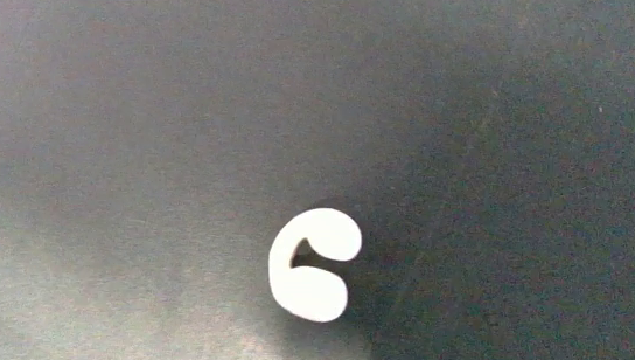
depth diff the surface at (88, 113) - the surface at (586, 127): 0.04 metres
the surface at (56, 156) ↔ the surface at (619, 35) distance: 0.16 metres
farther from viewpoint the surface at (449, 293) vs the surface at (56, 156): the surface at (56, 156)
camera-to-surface at (397, 175) distance: 0.13 metres
